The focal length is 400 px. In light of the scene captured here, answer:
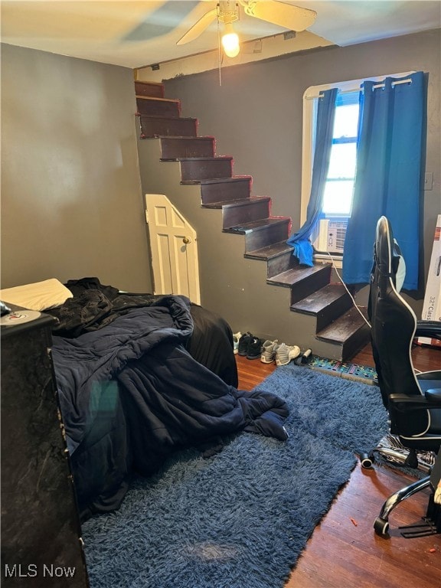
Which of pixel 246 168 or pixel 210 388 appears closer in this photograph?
pixel 210 388

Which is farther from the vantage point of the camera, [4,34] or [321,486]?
[4,34]

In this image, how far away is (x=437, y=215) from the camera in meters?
3.04

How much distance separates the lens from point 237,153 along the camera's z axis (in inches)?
157

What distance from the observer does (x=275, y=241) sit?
3701 millimetres

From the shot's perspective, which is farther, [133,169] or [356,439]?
[133,169]

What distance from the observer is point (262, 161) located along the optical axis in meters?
3.84

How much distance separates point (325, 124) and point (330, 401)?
7.34 ft

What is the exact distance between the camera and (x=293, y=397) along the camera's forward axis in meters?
2.58

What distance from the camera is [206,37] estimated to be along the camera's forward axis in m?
2.91

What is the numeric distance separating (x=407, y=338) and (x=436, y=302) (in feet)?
6.29

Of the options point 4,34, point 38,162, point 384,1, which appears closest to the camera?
point 384,1

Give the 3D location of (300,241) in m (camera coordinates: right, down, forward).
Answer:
(0.73, -0.48, 3.59)

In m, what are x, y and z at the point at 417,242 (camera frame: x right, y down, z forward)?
(1.53, -0.40, 3.07)

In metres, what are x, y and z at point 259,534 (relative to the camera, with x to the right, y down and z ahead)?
(0.16, 0.99, 1.64)

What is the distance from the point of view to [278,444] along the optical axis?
2.15 meters

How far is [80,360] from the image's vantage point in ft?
6.45

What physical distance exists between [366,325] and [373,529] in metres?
1.87

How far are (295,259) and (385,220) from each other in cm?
206

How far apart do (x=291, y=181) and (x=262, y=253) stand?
860 mm

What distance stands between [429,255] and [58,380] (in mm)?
2860

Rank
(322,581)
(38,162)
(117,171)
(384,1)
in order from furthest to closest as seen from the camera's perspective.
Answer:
(117,171)
(38,162)
(384,1)
(322,581)

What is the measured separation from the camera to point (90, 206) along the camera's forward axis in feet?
11.6
